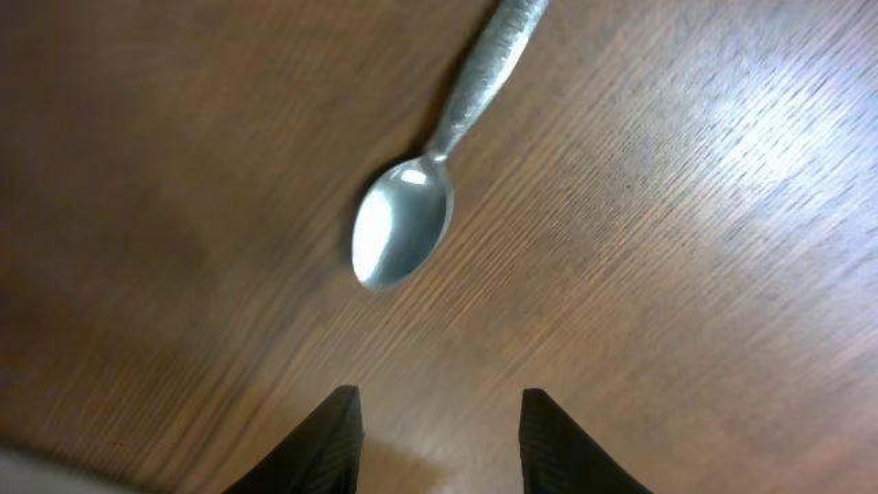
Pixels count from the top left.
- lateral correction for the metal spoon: left
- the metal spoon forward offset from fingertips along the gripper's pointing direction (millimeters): 67
